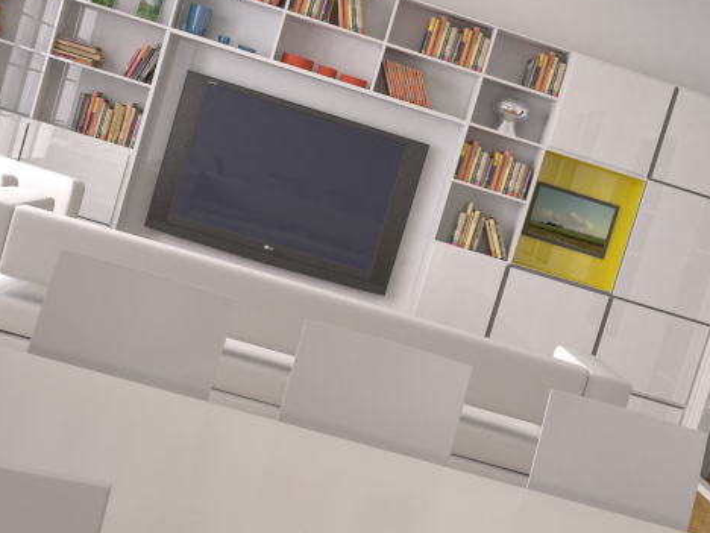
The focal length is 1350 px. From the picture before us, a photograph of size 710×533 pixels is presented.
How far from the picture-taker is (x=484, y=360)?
5.19m

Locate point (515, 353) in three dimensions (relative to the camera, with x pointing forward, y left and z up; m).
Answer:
(5.19, -0.62, -0.34)

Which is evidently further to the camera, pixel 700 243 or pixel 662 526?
pixel 700 243

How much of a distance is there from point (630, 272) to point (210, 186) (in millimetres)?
2877

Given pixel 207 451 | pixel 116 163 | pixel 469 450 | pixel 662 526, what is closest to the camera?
pixel 207 451

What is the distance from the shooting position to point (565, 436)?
12.1 feet

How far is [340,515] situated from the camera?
2.56 metres

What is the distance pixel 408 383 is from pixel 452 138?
18.7 feet

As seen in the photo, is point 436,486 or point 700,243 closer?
point 436,486

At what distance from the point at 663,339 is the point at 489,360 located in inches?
165

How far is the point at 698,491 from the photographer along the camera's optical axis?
8.34 meters

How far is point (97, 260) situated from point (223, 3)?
5.72 meters

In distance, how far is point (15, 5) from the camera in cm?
909

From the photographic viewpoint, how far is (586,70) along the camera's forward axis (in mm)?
8892

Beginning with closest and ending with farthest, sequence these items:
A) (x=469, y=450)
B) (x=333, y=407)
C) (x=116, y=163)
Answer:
(x=333, y=407)
(x=469, y=450)
(x=116, y=163)

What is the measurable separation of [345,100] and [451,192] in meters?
0.94

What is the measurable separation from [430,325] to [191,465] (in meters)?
2.63

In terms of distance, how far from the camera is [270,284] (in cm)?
515

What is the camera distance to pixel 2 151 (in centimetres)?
887

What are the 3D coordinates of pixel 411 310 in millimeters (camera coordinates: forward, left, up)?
(9026, -383, -295)

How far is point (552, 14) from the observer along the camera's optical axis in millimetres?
9241

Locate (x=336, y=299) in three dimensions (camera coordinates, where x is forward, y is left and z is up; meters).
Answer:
(5.16, 0.07, -0.13)
